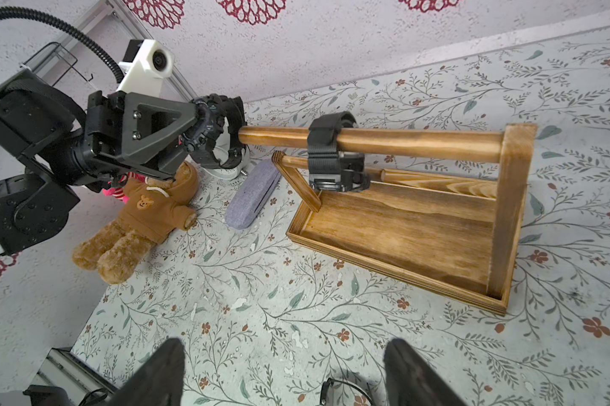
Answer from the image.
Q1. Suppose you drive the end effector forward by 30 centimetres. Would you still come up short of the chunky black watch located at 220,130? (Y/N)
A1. N

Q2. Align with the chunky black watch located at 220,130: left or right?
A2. left

